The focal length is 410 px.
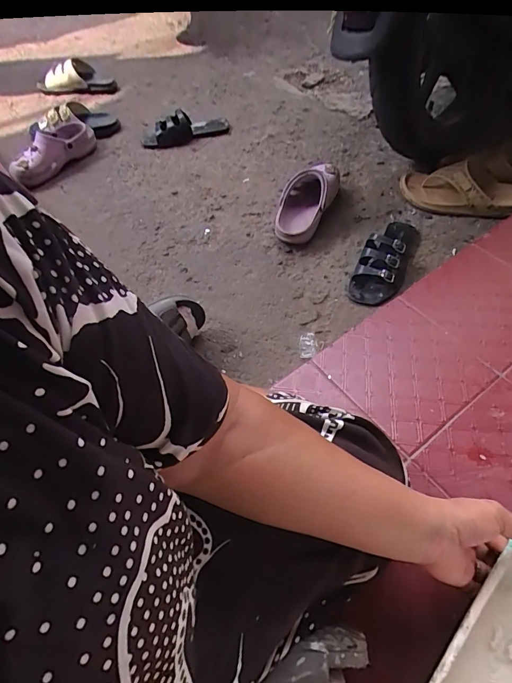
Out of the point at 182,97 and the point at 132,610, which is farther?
the point at 182,97

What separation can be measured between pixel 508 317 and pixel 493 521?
41.3 centimetres

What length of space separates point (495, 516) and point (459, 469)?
0.565ft

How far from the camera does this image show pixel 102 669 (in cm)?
18.5

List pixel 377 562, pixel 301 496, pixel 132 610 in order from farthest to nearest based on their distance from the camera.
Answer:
1. pixel 377 562
2. pixel 301 496
3. pixel 132 610

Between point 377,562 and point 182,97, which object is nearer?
point 377,562

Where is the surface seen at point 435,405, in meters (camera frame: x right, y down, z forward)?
(0.255, 0.091, 0.579)

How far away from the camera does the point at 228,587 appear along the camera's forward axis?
13.93 inches

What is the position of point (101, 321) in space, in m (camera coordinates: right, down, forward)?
(-0.083, -0.011, 0.219)

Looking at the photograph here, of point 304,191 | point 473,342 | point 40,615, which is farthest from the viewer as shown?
point 304,191

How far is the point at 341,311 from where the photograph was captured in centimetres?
73.4

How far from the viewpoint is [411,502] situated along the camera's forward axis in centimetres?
36.2

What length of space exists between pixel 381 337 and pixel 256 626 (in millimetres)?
443

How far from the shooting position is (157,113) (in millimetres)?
1057

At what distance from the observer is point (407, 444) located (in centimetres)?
55.7

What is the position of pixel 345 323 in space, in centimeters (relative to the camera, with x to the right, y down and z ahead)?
(15.5, -3.2, 71.0)

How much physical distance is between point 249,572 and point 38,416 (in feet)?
0.862

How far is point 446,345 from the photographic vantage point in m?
0.642

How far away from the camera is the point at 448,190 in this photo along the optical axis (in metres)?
0.856

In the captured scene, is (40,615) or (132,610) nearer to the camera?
(40,615)

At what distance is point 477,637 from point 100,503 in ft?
1.334

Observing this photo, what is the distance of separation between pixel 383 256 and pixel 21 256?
0.659 meters

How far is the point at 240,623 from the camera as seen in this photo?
347mm
